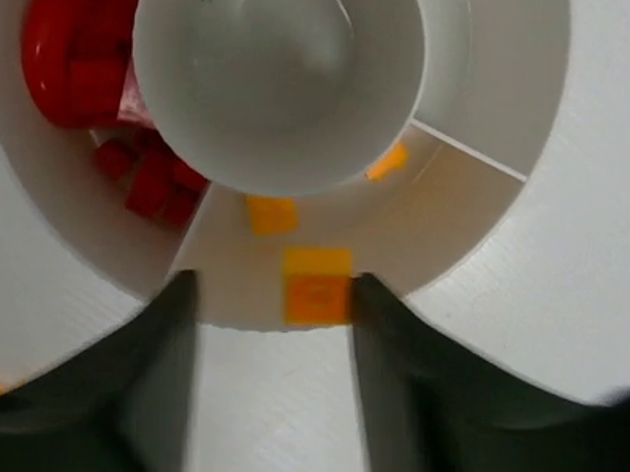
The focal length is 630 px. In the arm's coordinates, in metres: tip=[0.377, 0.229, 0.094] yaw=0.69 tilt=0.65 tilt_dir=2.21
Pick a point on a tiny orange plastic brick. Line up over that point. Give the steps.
Tiny orange plastic brick: at (315, 273)
Where the gripper would land: (275, 283)
Gap right in the image ≈ 0.009 m
Gap up in the image ≈ 0.004 m
Image right, in the arm's axes = (cos(yaw), sin(yaw)) = (cos(0.69), sin(0.69)) = (0.771, 0.637)
Image up, in the arm's axes = (-sin(yaw), cos(yaw)) = (-0.637, 0.771)
Move = gap right × image right + gap up × image up = 0.009 × (0.771, 0.637) + 0.004 × (-0.637, 0.771) = (0.004, 0.009) m
Target = tip + move = (0.377, 0.229) + (0.004, 0.009) = (0.381, 0.238) m
Length of the move = √(0.004² + 0.009²) = 0.010 m
Lined up to begin with (within 0.02 m)? 0.010 < 0.02, so yes
